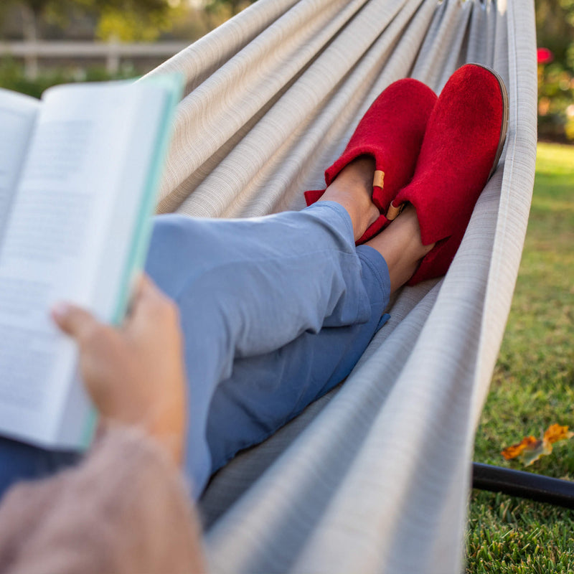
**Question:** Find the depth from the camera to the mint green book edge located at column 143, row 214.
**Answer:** Roughly 53.9 cm from the viewpoint.

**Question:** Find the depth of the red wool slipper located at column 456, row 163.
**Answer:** Roughly 92.7 cm from the viewpoint.

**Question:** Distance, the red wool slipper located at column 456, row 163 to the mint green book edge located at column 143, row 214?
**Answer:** That's roughly 47.0 cm.

